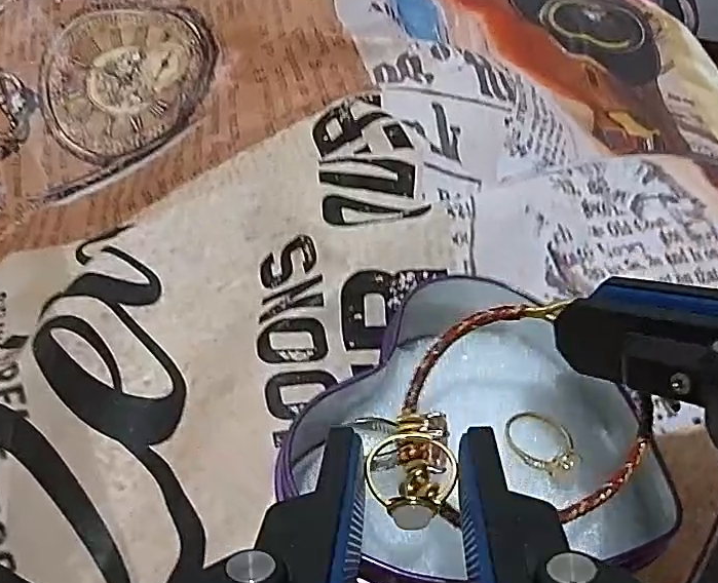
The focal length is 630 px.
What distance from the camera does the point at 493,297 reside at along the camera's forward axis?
188mm

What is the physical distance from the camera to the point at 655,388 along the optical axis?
118 mm

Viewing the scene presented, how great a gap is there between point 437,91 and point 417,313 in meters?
0.19

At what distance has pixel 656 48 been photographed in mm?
538

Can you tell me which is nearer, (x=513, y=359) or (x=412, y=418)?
(x=412, y=418)

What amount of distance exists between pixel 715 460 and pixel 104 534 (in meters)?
0.20

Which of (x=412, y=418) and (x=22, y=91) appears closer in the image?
(x=412, y=418)

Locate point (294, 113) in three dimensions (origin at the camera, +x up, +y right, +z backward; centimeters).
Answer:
(9.8, -3.7, -33.8)

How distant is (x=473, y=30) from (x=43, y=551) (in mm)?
481

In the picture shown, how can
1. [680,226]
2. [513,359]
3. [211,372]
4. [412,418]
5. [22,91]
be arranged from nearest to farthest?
[412,418] < [513,359] < [211,372] < [680,226] < [22,91]

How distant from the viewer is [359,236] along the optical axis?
21.9cm

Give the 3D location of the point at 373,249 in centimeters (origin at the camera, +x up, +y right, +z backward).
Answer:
(1.4, 0.5, -21.6)

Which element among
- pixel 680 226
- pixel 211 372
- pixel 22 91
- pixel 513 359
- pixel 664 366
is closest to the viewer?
pixel 664 366

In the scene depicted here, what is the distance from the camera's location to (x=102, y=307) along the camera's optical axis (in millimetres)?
216

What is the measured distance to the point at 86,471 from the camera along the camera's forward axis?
18.1 cm

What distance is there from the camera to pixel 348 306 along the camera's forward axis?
204 millimetres

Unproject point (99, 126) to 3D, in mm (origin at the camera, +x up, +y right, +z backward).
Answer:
(109, -175, -386)

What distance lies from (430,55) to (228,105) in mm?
127

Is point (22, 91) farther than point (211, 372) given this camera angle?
Yes

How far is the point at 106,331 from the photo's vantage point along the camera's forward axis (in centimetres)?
21.2

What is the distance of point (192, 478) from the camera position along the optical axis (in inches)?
7.10

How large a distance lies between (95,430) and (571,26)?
535 mm

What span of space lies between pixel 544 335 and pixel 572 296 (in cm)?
5.1
